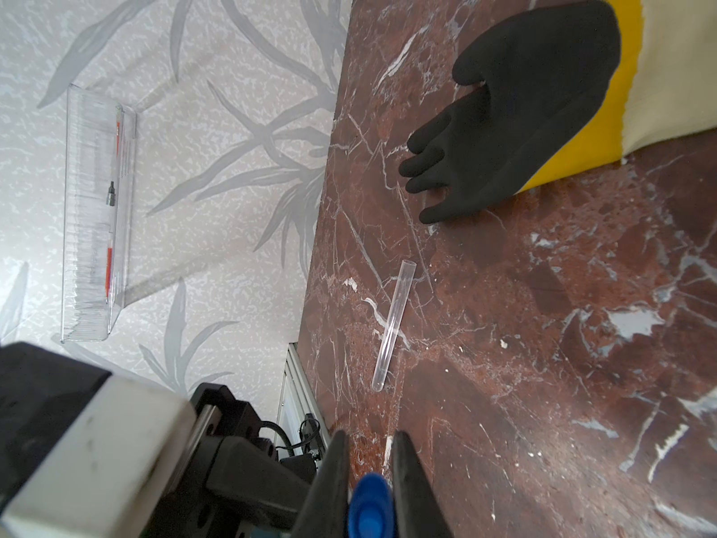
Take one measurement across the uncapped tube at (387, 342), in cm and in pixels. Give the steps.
Actual span ≈ 15.3 cm
Edges: (375, 390), (410, 261)
Span in the image = sqrt((410 - 375)^2 + (390 - 261)^2) = 134 px
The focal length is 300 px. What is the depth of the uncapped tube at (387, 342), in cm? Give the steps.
Depth = focal length * actual span / span in the image = 300 * 15.3 / 134 = 34.3 cm
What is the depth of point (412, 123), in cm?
34.0
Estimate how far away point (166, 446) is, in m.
0.07
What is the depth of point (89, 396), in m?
0.07
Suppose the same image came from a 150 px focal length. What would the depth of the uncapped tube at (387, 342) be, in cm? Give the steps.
Depth = focal length * actual span / span in the image = 150 * 15.3 / 134 = 17.1 cm
